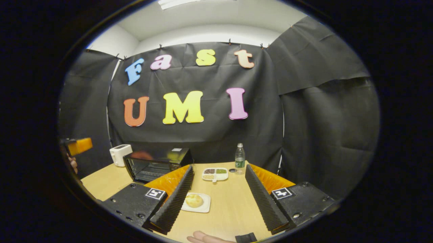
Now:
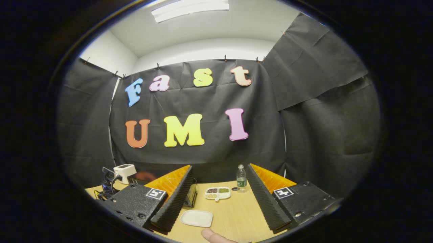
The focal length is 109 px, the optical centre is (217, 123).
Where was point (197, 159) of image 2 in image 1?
[195, 137]
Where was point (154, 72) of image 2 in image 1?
[156, 52]
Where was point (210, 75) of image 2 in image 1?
[213, 55]
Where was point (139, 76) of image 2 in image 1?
[141, 56]
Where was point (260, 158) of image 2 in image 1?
[258, 139]
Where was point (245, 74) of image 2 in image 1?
[248, 57]
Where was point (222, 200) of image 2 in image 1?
[219, 182]
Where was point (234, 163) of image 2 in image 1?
[232, 142]
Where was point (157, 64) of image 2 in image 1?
[160, 45]
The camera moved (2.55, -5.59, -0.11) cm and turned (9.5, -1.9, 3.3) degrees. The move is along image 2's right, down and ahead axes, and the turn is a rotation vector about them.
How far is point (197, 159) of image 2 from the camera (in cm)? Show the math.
In image 1: (195, 137)
Lens distortion: too large to triangulate
Depth: about 84.5 cm
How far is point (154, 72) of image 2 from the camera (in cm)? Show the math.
In image 1: (156, 52)
Lens distortion: too large to triangulate
Depth: about 100.6 cm
